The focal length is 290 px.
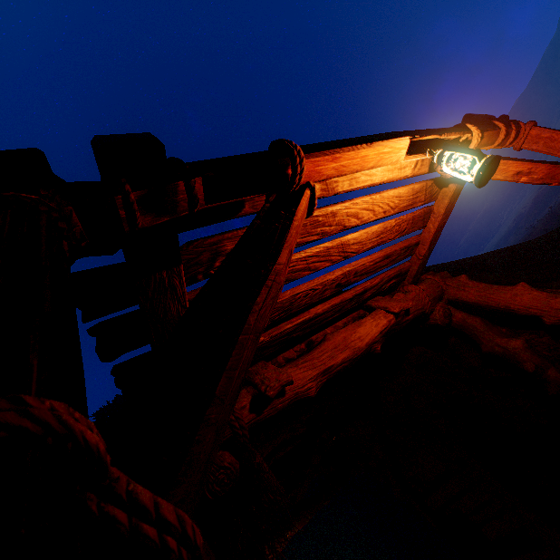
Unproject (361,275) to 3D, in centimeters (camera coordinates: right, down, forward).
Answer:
(103, -7, 364)

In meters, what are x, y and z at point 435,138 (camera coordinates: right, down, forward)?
(1.29, -1.17, 2.38)

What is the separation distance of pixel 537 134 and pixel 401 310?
8.22 ft

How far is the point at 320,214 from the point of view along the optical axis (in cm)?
255

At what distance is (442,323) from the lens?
4.38m

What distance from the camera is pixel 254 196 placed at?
1609 millimetres

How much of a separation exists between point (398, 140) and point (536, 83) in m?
116

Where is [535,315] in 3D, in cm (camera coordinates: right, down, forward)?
(330, 46, 373)

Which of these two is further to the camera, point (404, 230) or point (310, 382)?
point (404, 230)

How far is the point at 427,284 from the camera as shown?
451cm

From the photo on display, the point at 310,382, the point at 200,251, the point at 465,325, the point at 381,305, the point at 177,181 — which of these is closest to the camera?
the point at 177,181

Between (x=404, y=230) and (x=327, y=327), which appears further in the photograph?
(x=327, y=327)

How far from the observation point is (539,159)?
71.1 m

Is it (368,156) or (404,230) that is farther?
(404,230)

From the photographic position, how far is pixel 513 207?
7260 cm

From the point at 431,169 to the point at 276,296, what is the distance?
306 centimetres

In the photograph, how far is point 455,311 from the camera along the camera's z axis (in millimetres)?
4662

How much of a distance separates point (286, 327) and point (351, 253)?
3.58 feet

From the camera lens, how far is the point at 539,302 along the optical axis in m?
3.68

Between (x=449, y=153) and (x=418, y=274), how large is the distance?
8.60ft

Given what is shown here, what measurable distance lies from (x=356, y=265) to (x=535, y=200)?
191 ft

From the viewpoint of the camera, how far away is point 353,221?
9.61ft

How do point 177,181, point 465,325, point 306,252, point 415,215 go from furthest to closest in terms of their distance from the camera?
point 465,325
point 415,215
point 306,252
point 177,181
